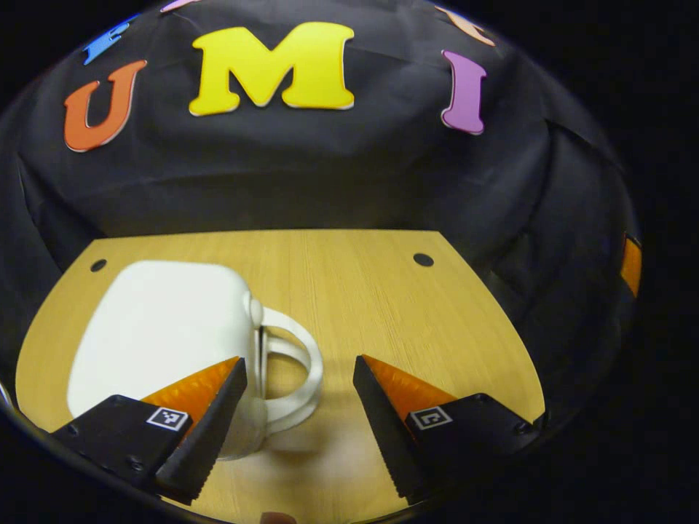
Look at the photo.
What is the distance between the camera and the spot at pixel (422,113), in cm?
40.8 cm
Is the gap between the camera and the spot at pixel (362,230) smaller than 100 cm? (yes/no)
yes
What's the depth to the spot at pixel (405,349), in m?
0.382 m
